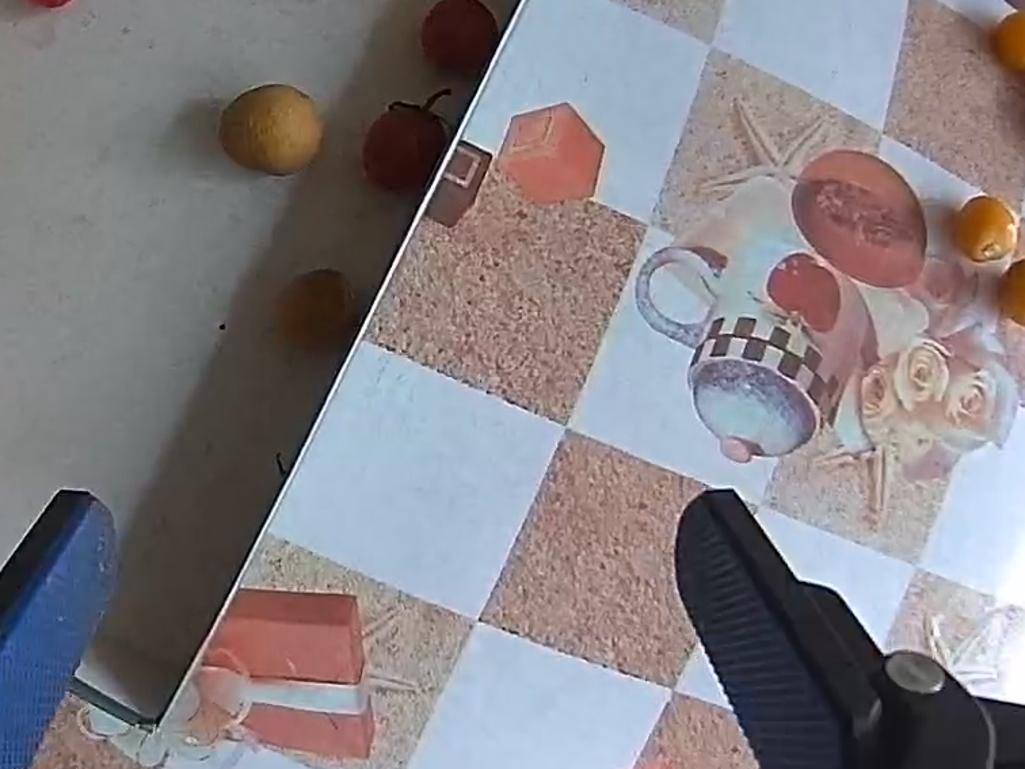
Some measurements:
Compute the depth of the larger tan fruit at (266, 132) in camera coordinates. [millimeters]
221

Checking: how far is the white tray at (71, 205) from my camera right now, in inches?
9.5

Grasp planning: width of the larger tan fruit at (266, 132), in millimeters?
29

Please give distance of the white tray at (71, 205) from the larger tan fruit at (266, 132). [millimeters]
70

